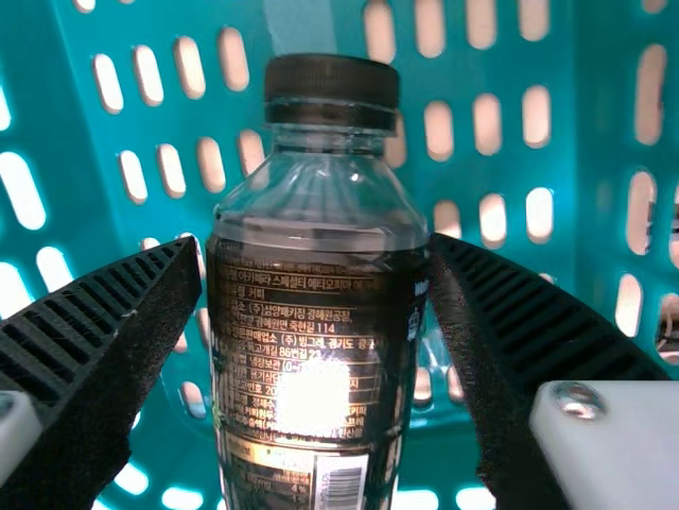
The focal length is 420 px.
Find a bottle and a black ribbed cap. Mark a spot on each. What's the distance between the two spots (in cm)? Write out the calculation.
Bottle: at (319, 255), depth ≈ 10.4 cm
Black ribbed cap: at (357, 87), depth ≈ 10.7 cm
Gap across the image ≈ 4.5 cm
Depth gap = 10.7 − 10.4 = 0.3 cm
Straight-line distance = √(gap across the image² + depth gap²) = √(4.5² + 0.3²) = 4.5 cm
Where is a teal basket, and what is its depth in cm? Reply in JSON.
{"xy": [534, 149], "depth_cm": 15.6}
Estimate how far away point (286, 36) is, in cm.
15.2
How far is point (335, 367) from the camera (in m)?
0.110
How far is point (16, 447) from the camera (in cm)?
6.3
